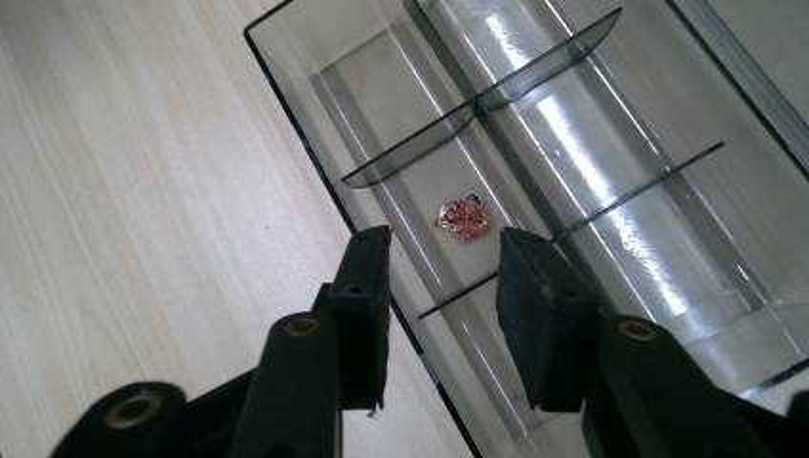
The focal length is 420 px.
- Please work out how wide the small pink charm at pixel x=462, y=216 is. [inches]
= 0.7
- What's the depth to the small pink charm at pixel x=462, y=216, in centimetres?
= 17.3
